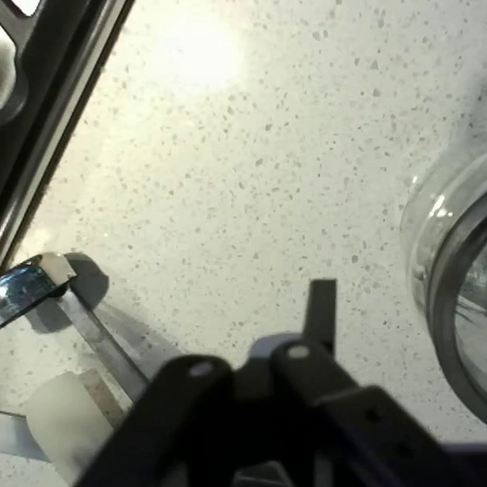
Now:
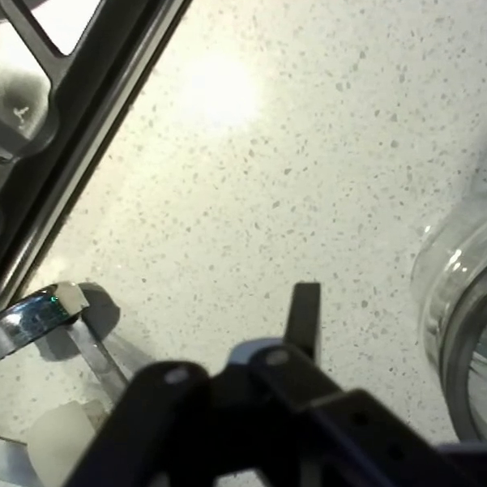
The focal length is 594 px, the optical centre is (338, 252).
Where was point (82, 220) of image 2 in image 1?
[62, 189]
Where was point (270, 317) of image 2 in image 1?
[260, 276]
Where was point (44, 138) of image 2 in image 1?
[14, 106]
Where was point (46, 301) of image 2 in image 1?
[32, 272]
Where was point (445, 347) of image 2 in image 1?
[430, 291]
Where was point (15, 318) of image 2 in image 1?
[1, 291]
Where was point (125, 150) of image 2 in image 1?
[100, 114]
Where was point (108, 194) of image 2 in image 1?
[87, 160]
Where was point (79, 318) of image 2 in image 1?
[67, 289]
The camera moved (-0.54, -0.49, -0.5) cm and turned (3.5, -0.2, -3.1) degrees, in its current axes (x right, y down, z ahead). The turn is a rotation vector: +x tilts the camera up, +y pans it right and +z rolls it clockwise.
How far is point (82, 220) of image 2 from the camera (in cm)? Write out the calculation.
Same point in image 1: (62, 189)
Lens distortion: small
Without the rotation = (62, 189) rotated by (-3.5, 0.2, 3.1) degrees = (69, 211)
Shift in x = 69 − 82 = -13 px
Pixels from centre = 69 − 338 = -269 px
Depth = (focal length × move right − pixels from centre × move ahead) / shift = (594 × (-0.54) − (-269) × (-0.5)) / (-13) = (-320.76 − 134.5) / (-13) = -455.26 / (-13) = 35.0 cm
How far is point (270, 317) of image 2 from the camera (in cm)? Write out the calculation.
Same point in image 1: (260, 276)
Lens distortion: small
Without the rotation = (260, 276) rotated by (-3.5, 0.2, 3.1) degrees = (260, 308)
Shift in x = 260 − 270 = -10 px
Pixels from centre = 260 − 338 = -78 px
Depth = (focal length × move right − pixels from centre × move ahead) / shift = (594 × (-0.54) − (-78) × (-0.5)) / (-10) = (-320.76 − 39) / (-10) = -359.76 / (-10) = 36.0 cm
